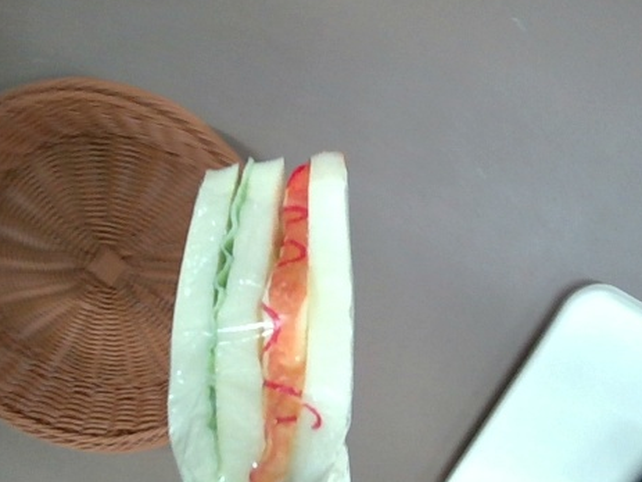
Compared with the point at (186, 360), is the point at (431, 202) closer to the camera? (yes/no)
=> no
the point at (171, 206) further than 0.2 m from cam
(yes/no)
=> yes
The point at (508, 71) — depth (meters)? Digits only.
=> 0.44
